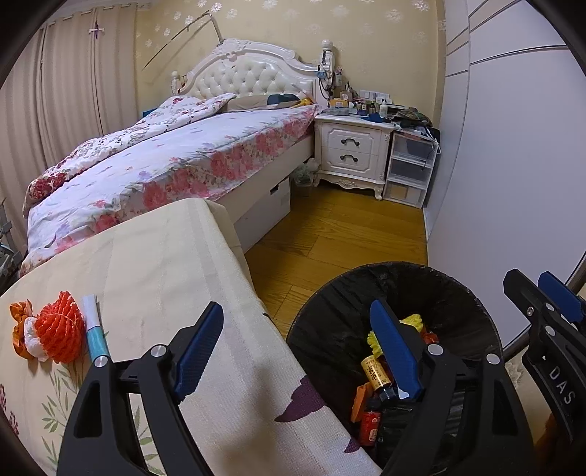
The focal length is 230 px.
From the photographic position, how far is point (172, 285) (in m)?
0.182

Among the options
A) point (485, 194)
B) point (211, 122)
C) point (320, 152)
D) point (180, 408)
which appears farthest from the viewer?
point (320, 152)

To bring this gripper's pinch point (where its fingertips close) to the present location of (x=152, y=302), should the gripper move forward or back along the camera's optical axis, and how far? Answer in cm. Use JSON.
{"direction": "forward", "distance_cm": 3.5}

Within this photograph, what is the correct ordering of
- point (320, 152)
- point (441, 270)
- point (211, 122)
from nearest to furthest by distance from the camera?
point (441, 270) < point (211, 122) < point (320, 152)

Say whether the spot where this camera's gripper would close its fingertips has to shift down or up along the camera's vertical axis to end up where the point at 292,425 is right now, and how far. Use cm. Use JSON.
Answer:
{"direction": "down", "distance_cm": 6.9}

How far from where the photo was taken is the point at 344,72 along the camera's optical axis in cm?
138.4

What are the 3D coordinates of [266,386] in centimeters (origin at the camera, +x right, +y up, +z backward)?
(-1.9, -8.7, -12.0)

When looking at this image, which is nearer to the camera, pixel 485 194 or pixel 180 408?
pixel 180 408

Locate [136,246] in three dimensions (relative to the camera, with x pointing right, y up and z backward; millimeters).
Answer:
(-196, 0, -225)

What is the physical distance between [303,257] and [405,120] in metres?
1.116

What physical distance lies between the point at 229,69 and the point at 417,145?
1798 millimetres

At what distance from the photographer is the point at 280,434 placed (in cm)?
9.5

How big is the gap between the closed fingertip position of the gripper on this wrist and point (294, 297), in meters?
0.831

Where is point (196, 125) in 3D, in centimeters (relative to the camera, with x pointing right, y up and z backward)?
(-57.0, 68.9, -106.0)

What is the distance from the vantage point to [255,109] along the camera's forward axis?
1.393 m

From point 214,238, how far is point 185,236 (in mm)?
38

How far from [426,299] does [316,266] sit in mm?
786

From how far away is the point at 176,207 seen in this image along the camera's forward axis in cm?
28.9

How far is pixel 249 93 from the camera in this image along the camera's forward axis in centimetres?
168.0

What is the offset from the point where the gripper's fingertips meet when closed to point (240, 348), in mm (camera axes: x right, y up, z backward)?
(-38, -35, -9)

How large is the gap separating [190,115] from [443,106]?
1792mm

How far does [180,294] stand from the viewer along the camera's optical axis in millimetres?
174

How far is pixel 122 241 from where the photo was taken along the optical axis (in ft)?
0.770

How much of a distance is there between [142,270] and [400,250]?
1194 millimetres

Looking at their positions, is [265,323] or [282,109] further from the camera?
[282,109]

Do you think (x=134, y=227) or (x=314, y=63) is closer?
(x=134, y=227)

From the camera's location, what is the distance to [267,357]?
135 millimetres
